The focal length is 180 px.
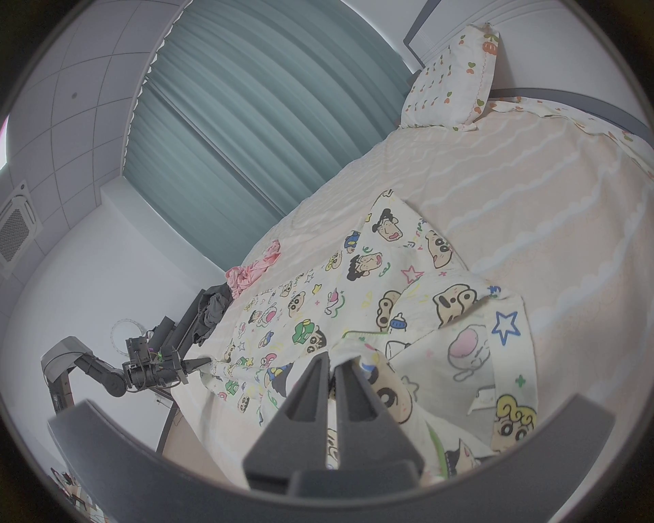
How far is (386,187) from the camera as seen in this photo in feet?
1.391

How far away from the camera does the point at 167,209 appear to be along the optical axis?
1892 mm

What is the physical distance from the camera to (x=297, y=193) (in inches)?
63.48

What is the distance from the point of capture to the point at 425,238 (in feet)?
0.654

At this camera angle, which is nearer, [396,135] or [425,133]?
[425,133]

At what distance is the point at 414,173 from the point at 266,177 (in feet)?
5.001

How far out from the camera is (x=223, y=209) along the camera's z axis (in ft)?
5.981

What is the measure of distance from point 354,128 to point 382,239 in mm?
1378

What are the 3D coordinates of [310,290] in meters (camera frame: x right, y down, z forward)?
(-0.031, 0.055, 0.341)

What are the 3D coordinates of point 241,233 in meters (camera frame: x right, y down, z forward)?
(-1.047, -0.357, 2.025)

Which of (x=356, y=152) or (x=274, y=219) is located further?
(x=274, y=219)

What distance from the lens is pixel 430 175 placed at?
313 millimetres

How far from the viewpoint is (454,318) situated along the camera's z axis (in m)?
0.125

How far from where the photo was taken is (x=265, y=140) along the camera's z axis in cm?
130.3

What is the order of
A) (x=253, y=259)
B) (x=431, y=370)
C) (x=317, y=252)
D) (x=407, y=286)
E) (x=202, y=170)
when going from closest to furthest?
(x=431, y=370)
(x=407, y=286)
(x=317, y=252)
(x=253, y=259)
(x=202, y=170)

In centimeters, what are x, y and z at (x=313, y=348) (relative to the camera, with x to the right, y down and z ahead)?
(-1.7, 11.5, 22.1)

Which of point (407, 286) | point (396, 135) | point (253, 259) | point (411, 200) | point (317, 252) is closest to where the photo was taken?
point (407, 286)

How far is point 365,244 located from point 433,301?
0.496 ft

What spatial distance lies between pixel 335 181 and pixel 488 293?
1047 mm

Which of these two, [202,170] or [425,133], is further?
[202,170]

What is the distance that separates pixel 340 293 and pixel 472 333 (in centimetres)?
17.3

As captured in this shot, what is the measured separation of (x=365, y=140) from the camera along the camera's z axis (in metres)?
1.226

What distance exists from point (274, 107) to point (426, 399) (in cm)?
175.7
